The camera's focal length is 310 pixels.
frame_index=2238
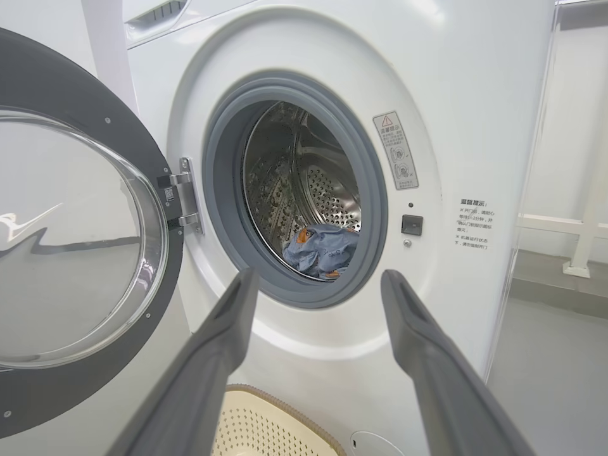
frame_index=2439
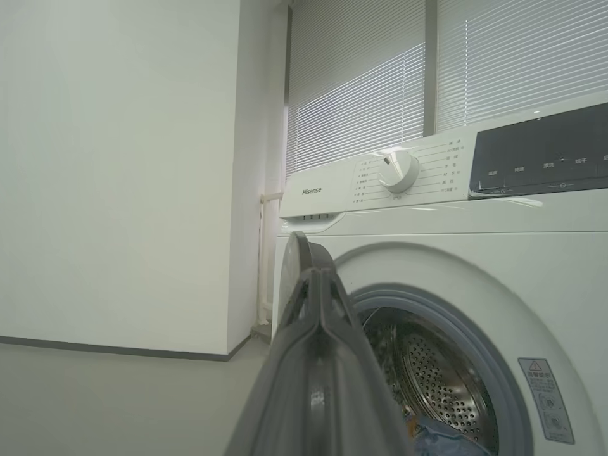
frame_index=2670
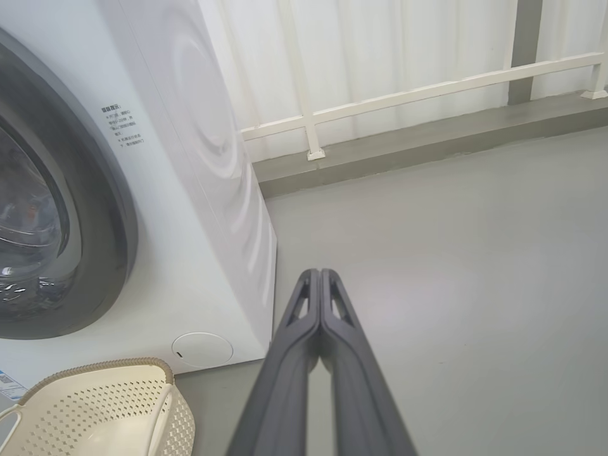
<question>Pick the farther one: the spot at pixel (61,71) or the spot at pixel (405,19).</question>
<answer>the spot at pixel (405,19)</answer>
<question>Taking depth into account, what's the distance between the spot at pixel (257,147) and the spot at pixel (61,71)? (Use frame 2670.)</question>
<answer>about 1138 mm</answer>
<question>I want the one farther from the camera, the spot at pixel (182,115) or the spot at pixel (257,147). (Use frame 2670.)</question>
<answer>the spot at pixel (257,147)</answer>
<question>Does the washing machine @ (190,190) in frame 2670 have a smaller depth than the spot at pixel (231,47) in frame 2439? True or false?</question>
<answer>true</answer>
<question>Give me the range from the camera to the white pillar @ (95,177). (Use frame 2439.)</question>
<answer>about 1688 mm</answer>
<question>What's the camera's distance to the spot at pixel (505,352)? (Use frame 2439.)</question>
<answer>about 325 mm</answer>
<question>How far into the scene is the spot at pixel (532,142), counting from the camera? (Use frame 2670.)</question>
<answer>about 1201 mm</answer>
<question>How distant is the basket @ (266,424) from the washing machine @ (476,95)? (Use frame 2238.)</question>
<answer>about 576 mm</answer>
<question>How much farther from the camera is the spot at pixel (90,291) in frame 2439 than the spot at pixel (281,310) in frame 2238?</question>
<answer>1103 mm</answer>
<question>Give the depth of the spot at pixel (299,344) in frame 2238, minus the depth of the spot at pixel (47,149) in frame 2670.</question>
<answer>164 mm</answer>
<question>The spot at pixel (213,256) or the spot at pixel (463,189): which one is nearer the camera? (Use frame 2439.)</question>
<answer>the spot at pixel (463,189)</answer>
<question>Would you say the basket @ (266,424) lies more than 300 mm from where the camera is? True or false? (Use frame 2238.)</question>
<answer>true</answer>
